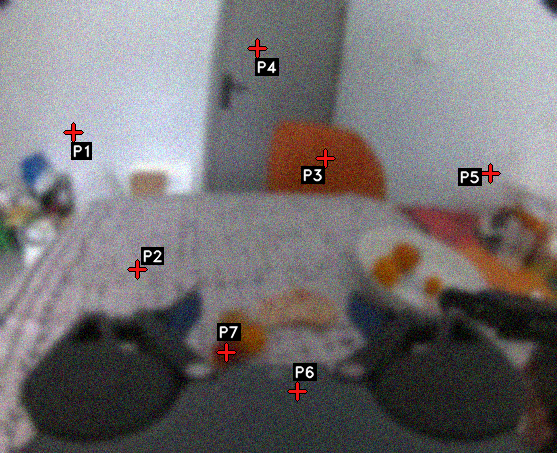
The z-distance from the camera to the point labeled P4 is 1.36 m.
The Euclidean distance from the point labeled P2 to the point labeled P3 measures 0.75 m.
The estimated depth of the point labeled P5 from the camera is 0.68 m.
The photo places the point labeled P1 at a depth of 1.24 m.
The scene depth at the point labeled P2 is 0.27 m.
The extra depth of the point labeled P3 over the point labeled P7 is 0.69 m.
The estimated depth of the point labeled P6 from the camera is 0.05 m.
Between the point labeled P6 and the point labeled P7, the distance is 0.15 m.
